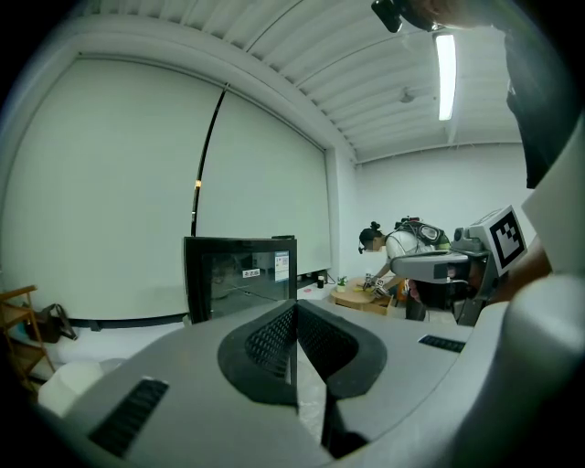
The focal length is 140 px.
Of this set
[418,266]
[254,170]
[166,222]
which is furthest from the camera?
[254,170]

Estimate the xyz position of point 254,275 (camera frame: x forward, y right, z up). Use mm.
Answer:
(409, -120, -132)

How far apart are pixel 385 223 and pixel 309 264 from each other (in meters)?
1.780

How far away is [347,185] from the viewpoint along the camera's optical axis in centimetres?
225.7

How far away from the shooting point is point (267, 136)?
4.328ft

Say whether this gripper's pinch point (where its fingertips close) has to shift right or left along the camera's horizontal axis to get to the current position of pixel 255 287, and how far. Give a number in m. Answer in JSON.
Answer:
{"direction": "left", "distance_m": 0.126}

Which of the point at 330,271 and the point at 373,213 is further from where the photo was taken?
the point at 373,213

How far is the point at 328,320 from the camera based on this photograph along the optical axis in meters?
0.072

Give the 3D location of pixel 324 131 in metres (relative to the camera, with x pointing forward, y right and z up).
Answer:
(1.759, 0.473, 1.525)

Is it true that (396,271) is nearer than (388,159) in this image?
Yes

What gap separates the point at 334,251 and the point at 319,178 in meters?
1.111

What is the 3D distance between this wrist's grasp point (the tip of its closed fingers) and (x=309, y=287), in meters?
1.775

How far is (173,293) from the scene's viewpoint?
72.4 centimetres

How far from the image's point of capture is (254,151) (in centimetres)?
121.7

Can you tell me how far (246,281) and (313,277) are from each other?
5.762 feet

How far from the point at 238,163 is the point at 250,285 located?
1.118 m

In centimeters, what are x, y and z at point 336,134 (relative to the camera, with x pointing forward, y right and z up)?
(198.3, 73.5, 166.2)

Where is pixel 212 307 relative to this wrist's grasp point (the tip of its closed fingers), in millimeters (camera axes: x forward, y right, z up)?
(202, -223, -146)

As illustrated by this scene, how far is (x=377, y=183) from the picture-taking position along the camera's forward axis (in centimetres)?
243.9

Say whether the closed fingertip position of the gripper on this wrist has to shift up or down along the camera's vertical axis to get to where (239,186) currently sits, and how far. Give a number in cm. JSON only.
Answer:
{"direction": "up", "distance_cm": 46.6}

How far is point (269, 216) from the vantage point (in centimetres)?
133.6

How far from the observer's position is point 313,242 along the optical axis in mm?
1802

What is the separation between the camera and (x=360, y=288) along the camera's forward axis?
148.9 cm

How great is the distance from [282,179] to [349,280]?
1.572m

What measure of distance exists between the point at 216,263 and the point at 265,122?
64.70 inches

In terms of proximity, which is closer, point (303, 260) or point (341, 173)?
point (303, 260)

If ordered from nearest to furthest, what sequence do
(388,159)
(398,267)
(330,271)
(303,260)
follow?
(398,267)
(303,260)
(330,271)
(388,159)
